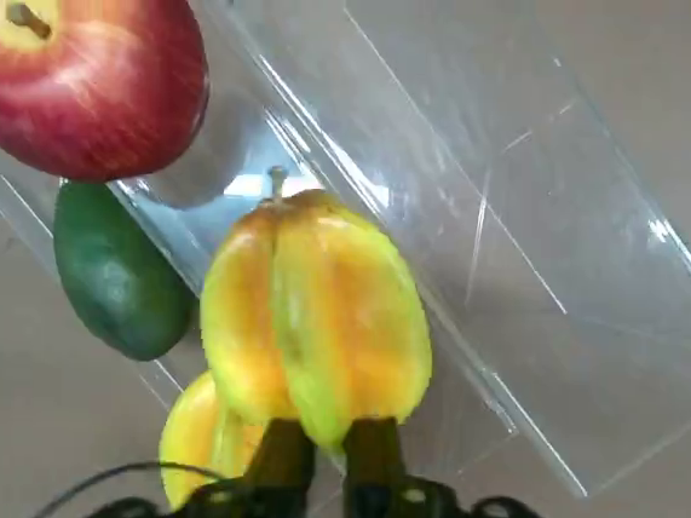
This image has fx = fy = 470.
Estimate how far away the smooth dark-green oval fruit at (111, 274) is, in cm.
22.6
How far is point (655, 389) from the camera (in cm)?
30.4
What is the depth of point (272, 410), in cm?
14.3
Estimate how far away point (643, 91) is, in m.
0.280
